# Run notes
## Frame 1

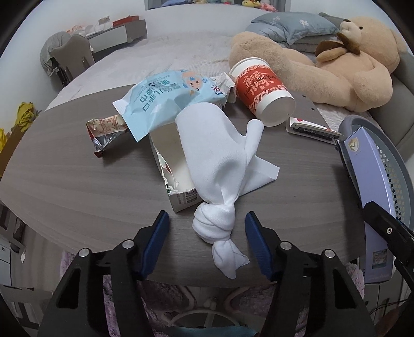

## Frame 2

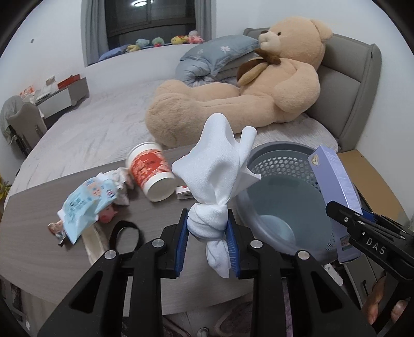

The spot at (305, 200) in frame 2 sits 0.367 m from the camera.
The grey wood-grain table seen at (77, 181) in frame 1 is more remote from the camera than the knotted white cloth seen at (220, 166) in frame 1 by 0.051 m.
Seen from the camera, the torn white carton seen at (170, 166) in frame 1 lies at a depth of 0.110 m.
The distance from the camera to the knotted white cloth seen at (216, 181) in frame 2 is 0.098 m.
